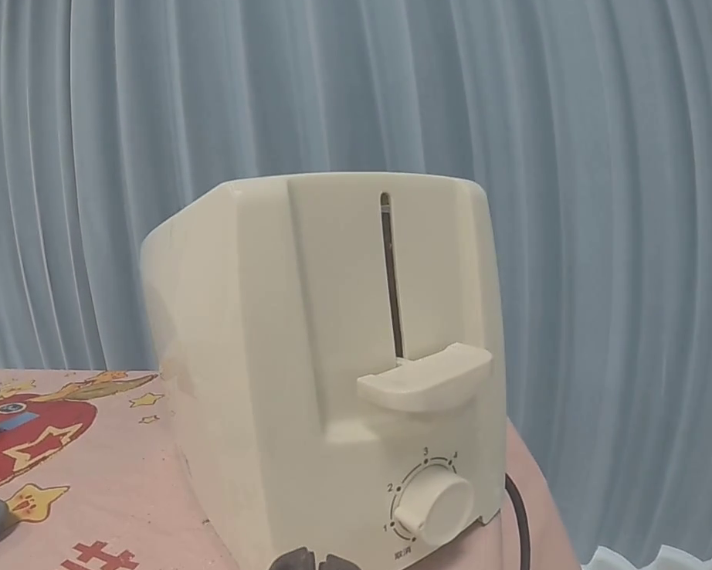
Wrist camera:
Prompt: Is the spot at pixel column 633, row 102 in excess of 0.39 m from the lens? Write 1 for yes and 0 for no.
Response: 1

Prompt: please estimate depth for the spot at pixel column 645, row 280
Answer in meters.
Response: 0.798

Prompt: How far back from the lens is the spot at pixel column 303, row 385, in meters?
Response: 0.118

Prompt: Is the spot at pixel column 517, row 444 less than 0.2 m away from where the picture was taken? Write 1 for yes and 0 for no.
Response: 0

